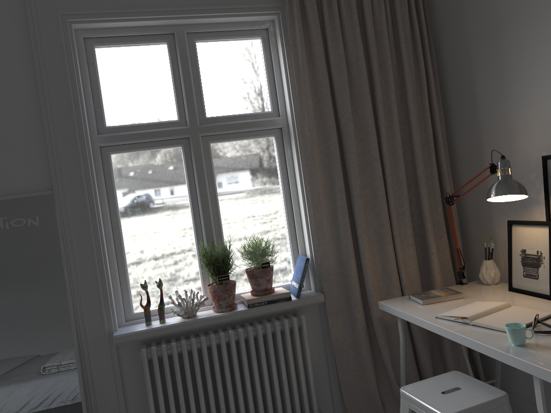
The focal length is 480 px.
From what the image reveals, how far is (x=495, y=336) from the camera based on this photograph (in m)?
1.69

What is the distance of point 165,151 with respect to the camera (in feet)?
8.38

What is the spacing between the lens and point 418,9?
8.85 feet

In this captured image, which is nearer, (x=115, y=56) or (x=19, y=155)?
(x=19, y=155)

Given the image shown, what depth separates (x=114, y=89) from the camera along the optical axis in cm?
249

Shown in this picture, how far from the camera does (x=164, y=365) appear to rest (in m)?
2.29

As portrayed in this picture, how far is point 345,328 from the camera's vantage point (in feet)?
8.47

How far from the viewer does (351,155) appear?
252cm

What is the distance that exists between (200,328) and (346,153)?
3.87 ft

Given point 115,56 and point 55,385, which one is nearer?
point 55,385

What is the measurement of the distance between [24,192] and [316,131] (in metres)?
1.48

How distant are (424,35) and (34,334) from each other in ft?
8.33

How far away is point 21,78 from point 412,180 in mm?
2083

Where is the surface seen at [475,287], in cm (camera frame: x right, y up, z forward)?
(101, -42, 241)

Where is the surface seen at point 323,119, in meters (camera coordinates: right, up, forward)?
(0.26, 0.45, 2.54)

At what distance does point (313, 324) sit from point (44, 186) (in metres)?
1.55

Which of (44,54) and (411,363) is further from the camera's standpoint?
(411,363)

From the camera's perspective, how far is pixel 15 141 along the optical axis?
226 centimetres

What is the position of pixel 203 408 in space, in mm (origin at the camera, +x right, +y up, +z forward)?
(-352, -1000, 2337)

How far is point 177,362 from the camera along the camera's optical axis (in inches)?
91.0

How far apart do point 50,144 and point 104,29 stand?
659 mm
